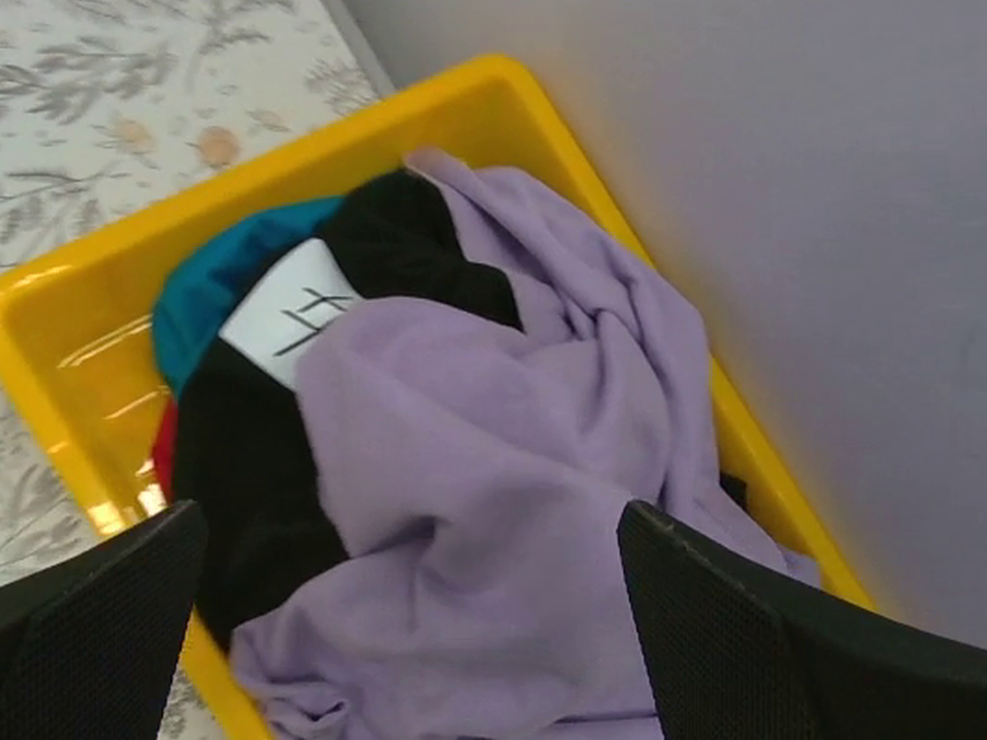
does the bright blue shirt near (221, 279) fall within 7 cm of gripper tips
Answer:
No.
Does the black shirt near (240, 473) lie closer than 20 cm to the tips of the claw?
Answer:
Yes.
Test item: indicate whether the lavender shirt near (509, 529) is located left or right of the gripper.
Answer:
Right.
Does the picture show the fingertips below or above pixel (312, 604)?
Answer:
Above.
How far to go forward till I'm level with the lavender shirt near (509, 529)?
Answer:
3.0 cm.
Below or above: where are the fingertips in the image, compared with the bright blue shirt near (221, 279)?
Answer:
Below.
